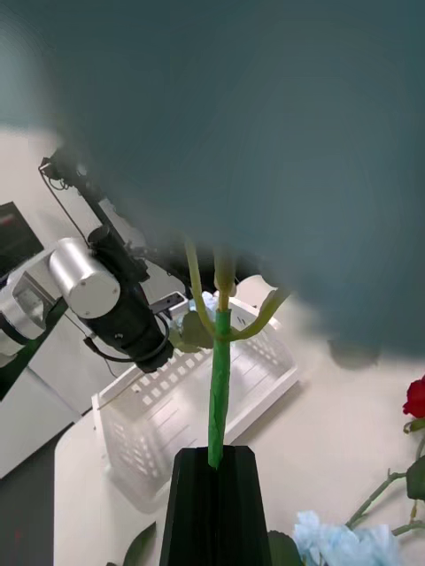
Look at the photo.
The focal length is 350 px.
Operator: The surface at (37, 552) from the surface at (29, 171), distance? Roughly is fine. Tell me briefly.
Robot: About 201 cm, straight-line.
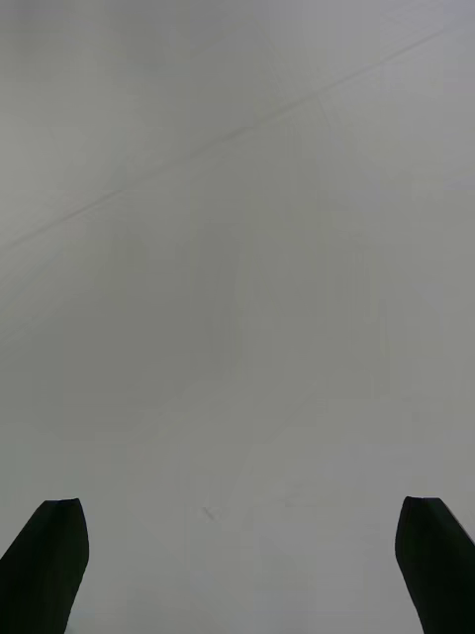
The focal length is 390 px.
Operator: The surface at (395, 521) from the surface at (421, 215), distance? Roughly is fine. Tell me briefly.
Robot: About 20 cm, straight-line.
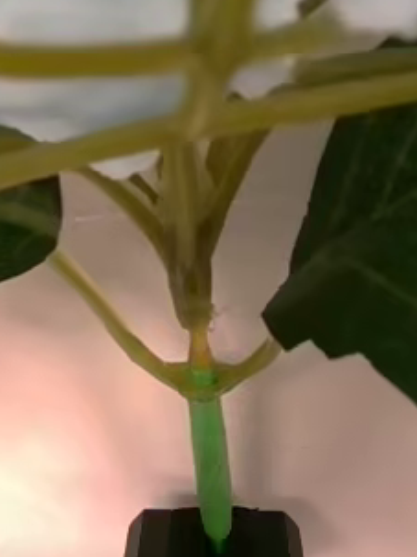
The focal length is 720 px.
Operator: The surface at (315, 554) from the surface at (353, 388), distance? Roughly is fine. Tell me briefly.
Robot: About 3 cm, straight-line.
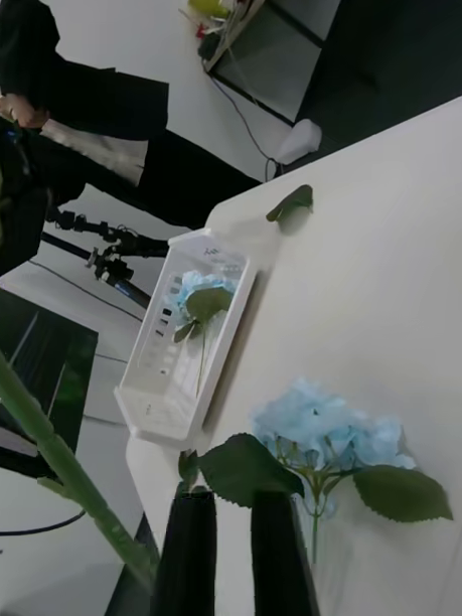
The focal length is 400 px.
Operator: The surface at (32, 578) from the surface at (50, 586), distance? Roughly is fine. Tell me briefly.
Robot: About 13 cm, straight-line.
